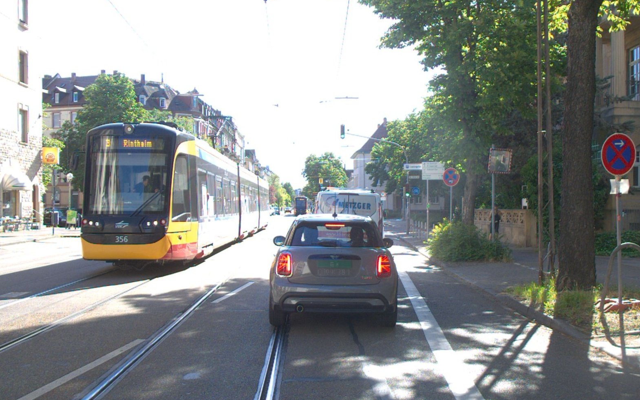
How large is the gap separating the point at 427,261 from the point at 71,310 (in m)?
12.5

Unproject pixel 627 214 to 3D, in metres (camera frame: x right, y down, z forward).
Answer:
(12.66, 0.56, 26.64)

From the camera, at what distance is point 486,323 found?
9330 mm

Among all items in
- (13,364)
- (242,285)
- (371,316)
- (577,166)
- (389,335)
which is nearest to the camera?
(13,364)

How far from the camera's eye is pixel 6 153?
39.0 meters

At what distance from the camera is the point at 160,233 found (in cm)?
1552

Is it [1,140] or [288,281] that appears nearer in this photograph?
[288,281]

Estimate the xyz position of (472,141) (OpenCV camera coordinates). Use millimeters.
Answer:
(4699, -1723, 20126)

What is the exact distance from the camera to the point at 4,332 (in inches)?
330

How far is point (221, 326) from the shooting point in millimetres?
8626

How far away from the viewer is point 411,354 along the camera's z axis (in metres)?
6.99

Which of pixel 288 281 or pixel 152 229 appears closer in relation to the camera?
pixel 288 281

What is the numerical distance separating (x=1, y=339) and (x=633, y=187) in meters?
23.9

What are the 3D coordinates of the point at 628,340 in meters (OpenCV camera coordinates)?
(3.90, 1.69, 8.17)

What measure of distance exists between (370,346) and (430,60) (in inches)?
500

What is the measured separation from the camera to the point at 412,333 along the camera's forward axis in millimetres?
8292

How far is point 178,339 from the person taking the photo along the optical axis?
773 centimetres

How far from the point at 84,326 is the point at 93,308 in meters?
1.64

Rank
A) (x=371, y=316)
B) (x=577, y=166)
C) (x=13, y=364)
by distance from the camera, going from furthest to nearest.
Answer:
(x=577, y=166), (x=371, y=316), (x=13, y=364)

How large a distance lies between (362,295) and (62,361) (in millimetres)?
3458

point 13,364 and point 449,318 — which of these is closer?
point 13,364

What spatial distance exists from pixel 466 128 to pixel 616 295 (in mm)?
10673

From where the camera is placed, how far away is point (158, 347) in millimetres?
7335
